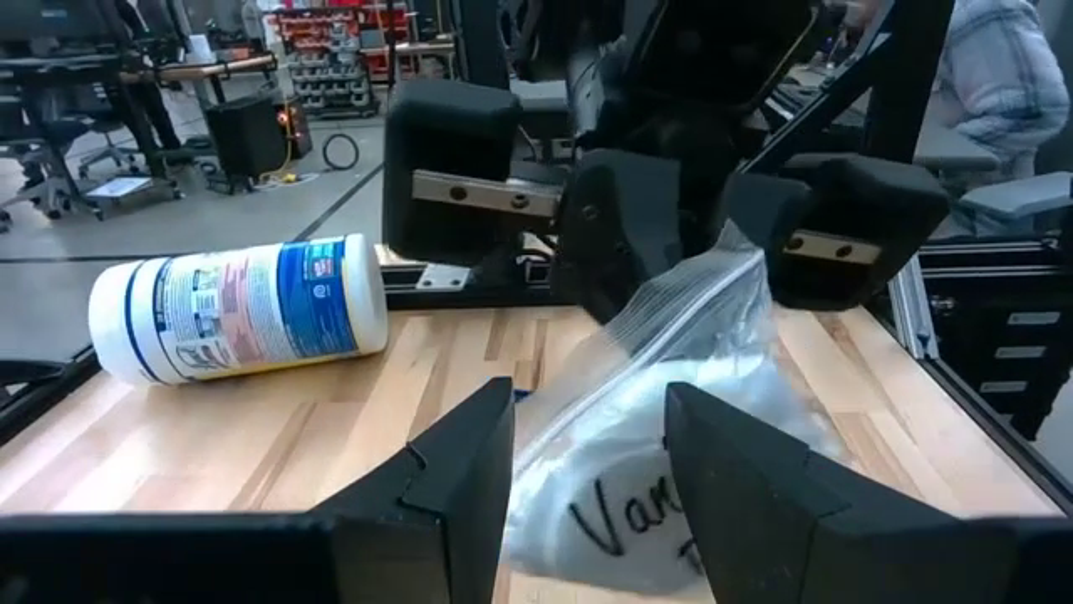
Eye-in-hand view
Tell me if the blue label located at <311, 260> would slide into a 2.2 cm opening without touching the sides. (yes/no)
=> no
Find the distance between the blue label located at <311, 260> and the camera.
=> 44.0 cm
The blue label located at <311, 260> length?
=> 9.4 cm
